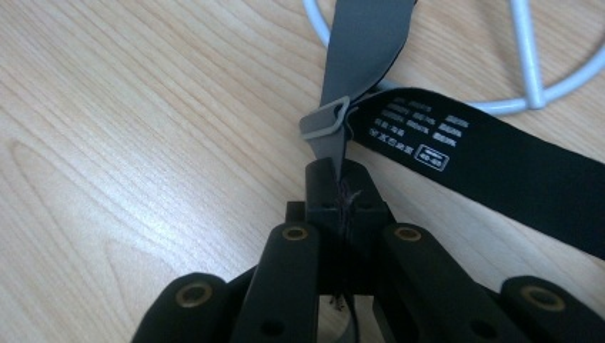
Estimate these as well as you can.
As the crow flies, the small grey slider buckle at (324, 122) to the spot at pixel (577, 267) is 0.103 m.
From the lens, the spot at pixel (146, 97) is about 0.127 m away.
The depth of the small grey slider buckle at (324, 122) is 0.092 m.
